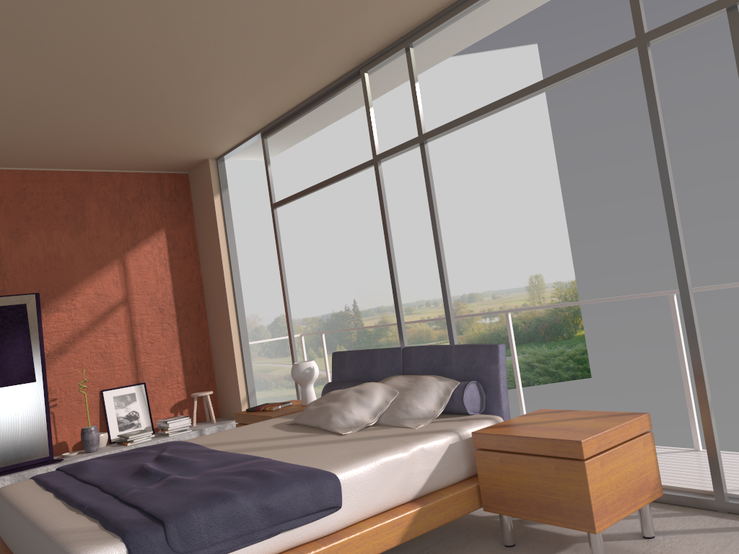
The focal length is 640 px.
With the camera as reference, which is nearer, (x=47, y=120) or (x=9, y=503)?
(x=9, y=503)

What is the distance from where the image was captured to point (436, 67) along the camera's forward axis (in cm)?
2426

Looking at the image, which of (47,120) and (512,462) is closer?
(512,462)

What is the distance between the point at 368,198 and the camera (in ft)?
79.0

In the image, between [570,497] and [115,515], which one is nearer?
[115,515]

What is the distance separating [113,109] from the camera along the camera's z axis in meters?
5.22

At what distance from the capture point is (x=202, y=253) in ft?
24.3

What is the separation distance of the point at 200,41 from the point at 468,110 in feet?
69.0

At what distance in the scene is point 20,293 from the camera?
248 inches

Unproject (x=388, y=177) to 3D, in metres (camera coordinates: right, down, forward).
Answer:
(0.72, -3.76, 24.10)

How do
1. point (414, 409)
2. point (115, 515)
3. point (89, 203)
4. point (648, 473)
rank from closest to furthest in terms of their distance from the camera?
point (115, 515)
point (648, 473)
point (414, 409)
point (89, 203)

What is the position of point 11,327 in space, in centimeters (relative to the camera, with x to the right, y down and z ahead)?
(-327, 46, 584)

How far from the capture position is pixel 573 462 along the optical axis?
271cm

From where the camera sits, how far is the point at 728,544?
2784 millimetres

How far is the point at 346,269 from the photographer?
24.0 metres

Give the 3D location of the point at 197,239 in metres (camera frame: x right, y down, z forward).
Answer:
(-2.01, -0.43, 7.49)

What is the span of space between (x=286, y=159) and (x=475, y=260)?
26.5 feet

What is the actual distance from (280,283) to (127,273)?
1707 cm

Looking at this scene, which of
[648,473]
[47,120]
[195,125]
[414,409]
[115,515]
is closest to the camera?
[115,515]

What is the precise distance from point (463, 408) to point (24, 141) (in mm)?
4576

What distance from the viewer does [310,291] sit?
23955mm

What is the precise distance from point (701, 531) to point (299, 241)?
2167cm

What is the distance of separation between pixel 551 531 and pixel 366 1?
3.26m
